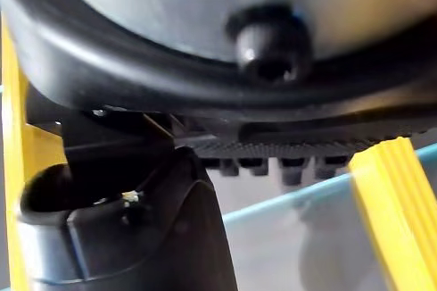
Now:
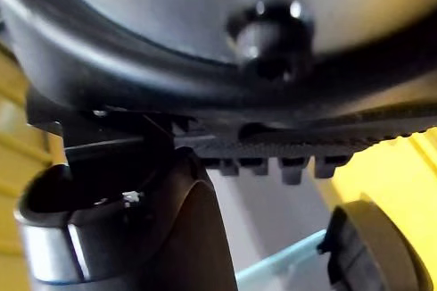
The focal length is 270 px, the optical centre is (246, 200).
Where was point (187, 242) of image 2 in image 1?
on the gripper
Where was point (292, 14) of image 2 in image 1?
moved
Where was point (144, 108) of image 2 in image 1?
on the gripper
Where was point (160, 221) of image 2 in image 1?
on the gripper
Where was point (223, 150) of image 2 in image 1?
on the gripper
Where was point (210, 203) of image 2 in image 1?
on the gripper
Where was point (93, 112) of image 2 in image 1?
on the gripper
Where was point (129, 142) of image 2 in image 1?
on the gripper
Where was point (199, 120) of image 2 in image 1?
on the gripper
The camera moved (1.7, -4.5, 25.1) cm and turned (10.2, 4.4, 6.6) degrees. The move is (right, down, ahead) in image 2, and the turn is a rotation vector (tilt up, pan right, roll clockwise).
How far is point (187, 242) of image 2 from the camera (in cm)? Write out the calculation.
In image 1: it moves with the camera, so can't triangulate
Depth ≈ 6.1 cm
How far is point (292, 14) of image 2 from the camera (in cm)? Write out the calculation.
In image 1: it moved, so can't triangulate
Depth ≈ 4.6 cm
